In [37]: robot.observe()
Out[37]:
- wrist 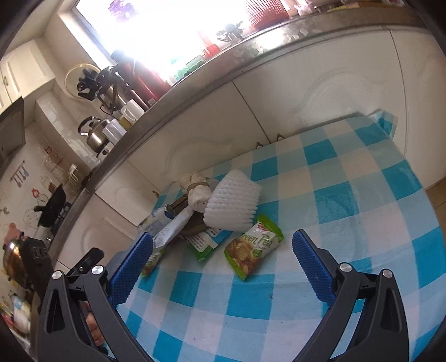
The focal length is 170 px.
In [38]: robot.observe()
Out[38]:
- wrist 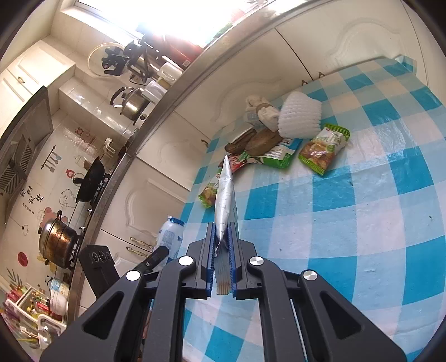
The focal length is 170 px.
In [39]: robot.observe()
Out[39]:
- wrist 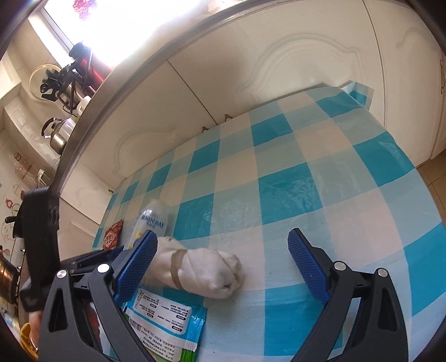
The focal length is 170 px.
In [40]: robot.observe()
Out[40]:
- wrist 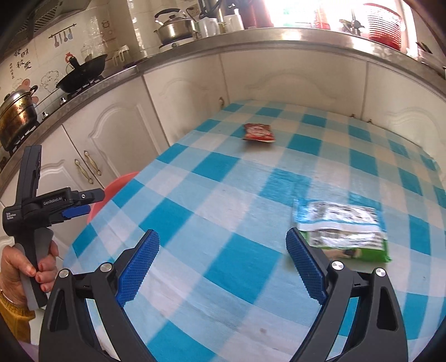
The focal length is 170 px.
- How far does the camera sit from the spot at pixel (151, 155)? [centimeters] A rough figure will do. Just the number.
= 81
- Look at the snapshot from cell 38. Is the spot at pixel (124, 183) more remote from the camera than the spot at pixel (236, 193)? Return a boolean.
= True
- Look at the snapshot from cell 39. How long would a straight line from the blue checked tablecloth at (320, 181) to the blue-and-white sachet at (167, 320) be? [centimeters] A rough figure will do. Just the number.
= 19
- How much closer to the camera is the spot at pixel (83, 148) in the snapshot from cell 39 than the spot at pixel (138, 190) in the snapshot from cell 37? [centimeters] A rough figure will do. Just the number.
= 25
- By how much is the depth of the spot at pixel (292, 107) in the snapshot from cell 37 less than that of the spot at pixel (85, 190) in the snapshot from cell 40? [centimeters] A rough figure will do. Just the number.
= 23
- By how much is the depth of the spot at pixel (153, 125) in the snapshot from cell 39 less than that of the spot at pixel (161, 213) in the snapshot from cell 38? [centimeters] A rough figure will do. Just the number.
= 52
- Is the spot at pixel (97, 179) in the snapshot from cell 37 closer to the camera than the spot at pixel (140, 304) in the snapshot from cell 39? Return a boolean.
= False
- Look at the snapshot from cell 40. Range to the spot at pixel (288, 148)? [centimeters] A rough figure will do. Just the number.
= 27
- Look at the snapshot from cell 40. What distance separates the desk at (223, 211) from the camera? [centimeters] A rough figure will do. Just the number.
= 20
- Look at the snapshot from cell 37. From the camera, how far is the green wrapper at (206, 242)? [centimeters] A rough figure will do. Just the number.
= 25
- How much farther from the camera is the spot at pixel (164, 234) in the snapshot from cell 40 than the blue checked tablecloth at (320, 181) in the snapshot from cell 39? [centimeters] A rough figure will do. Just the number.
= 5
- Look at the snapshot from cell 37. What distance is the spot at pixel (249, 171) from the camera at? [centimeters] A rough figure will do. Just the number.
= 34
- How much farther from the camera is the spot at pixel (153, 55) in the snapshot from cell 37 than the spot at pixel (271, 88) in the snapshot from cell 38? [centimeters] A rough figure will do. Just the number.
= 31
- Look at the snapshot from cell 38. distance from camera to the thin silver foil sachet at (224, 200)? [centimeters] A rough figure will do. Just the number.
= 13
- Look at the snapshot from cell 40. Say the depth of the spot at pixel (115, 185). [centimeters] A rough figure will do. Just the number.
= 43
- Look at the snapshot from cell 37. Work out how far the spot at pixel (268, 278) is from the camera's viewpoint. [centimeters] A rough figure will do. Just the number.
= 17
